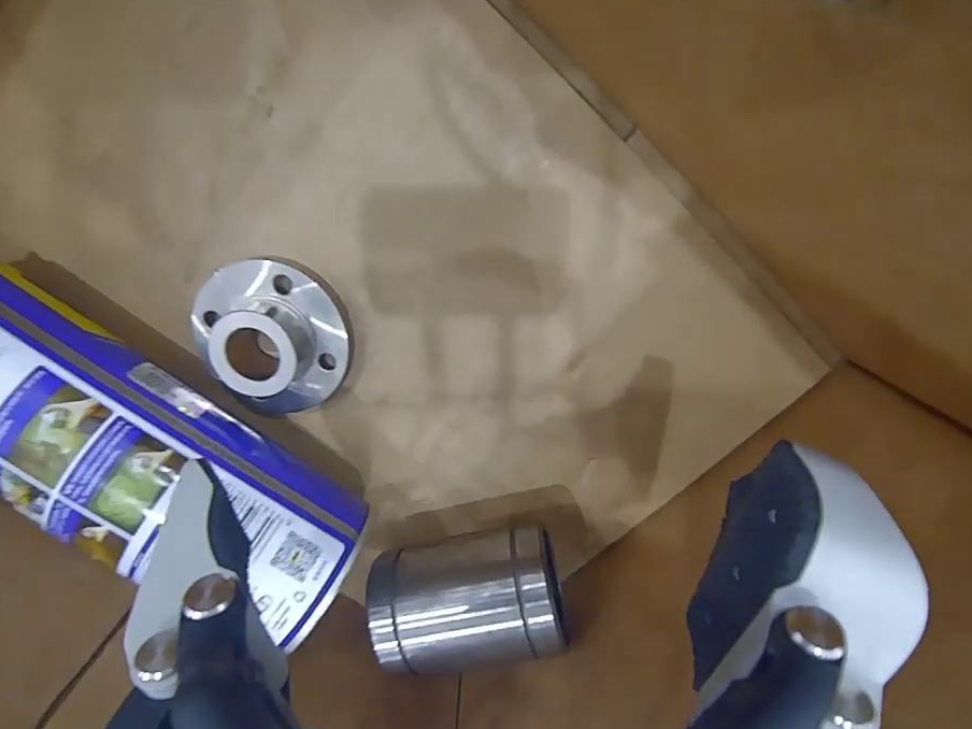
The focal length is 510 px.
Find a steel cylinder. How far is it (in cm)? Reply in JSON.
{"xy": [462, 600], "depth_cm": 18.3}
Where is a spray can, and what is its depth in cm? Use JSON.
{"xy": [85, 449], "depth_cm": 14.4}
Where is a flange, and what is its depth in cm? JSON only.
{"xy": [272, 333], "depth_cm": 16.7}
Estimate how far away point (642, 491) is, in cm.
20.7
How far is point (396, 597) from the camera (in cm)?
19.0
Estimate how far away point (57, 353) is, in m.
0.147
